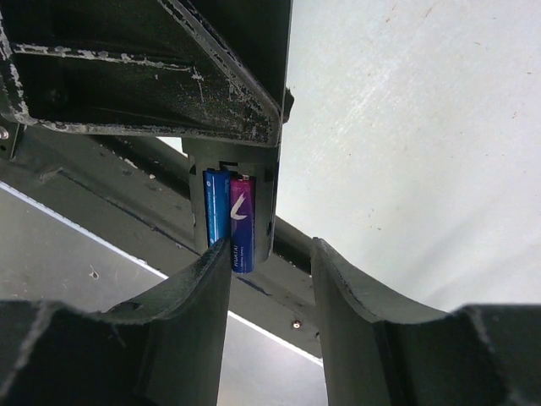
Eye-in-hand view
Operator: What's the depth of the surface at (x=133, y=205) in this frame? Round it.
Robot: 37cm
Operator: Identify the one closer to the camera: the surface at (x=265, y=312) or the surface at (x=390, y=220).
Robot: the surface at (x=390, y=220)
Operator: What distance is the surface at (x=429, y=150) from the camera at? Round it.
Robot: 30cm
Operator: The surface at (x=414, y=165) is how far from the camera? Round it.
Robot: 31cm
